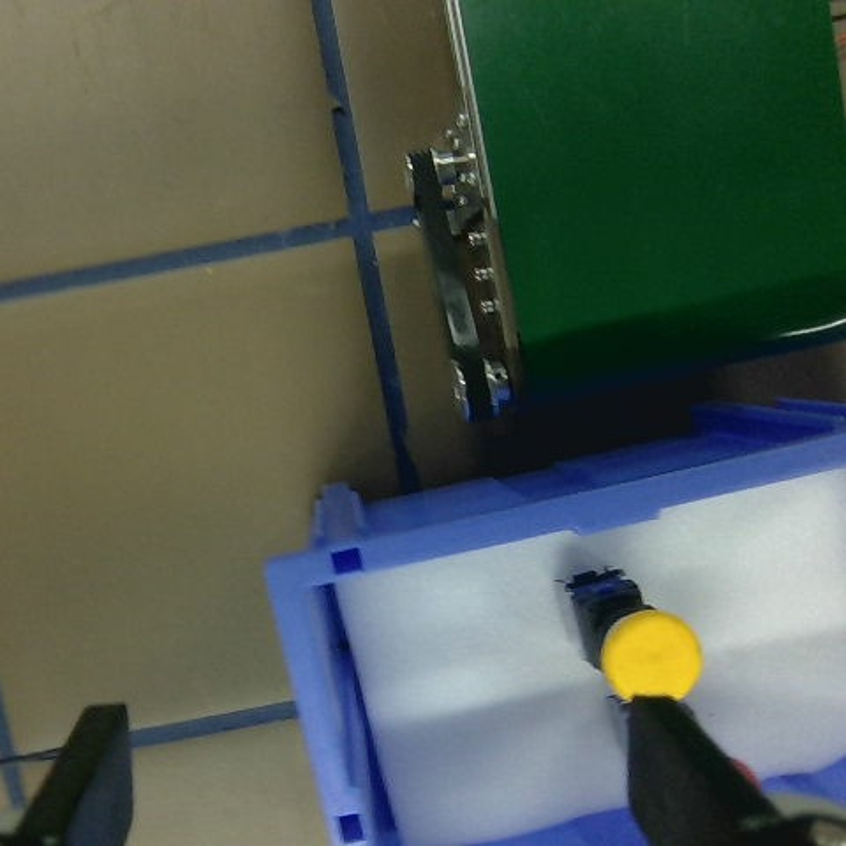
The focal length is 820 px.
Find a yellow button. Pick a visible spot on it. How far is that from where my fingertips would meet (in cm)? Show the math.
Where the fingertips would meet: at (374, 718), depth ≈ 16.0 cm
Yellow button: at (653, 653), depth ≈ 34.8 cm
Forward = object depth - fingertip depth = 34.8 - 16.0 = 18.8 cm
Right of the fingertips ≈ 13.2 cm
Down from the fingertips ≈ 4.0 cm
Total distance = sqrt(forward^2 + right^2 + down^2) = sqrt(18.8^2 + 13.2^2 + 4.0^2) = 23.3 cm
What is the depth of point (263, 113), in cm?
40.7
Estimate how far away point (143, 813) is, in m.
0.438
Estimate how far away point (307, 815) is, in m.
0.436
